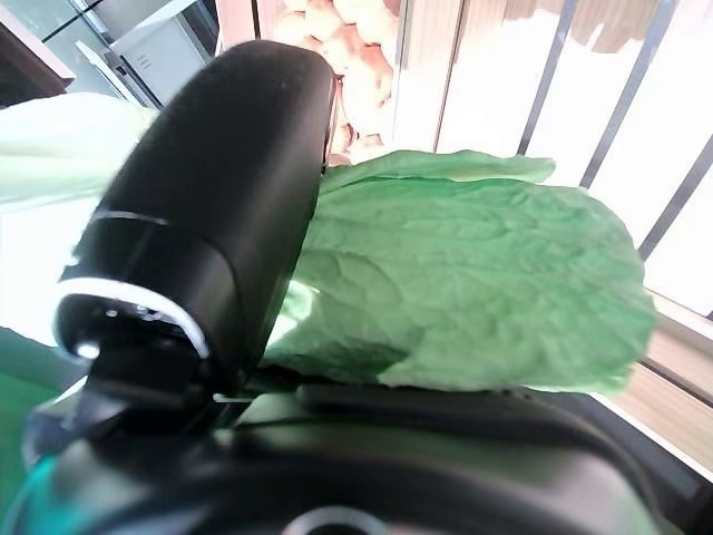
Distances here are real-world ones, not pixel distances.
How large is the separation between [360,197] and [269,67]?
3.8 centimetres

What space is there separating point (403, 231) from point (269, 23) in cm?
62.3

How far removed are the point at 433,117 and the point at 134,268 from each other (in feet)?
1.167

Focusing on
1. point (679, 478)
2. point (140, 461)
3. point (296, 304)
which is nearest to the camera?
point (140, 461)

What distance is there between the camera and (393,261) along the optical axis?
0.269ft

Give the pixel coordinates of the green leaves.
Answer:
[467,280]

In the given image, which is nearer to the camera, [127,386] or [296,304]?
[127,386]

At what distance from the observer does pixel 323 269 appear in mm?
81

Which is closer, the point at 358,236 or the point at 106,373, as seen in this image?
the point at 106,373

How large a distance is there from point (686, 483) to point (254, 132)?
34.2 centimetres

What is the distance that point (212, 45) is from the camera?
1.483 m

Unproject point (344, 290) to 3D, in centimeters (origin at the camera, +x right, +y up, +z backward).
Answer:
(0.4, -0.5, -7.9)

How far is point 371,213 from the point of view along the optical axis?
88 millimetres

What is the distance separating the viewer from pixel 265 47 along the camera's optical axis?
0.069 meters

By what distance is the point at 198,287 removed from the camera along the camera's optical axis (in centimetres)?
4.3

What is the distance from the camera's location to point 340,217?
88mm

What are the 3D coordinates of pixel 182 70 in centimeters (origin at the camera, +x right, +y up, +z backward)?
(-60.6, 82.3, -139.3)

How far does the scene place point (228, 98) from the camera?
0.190ft
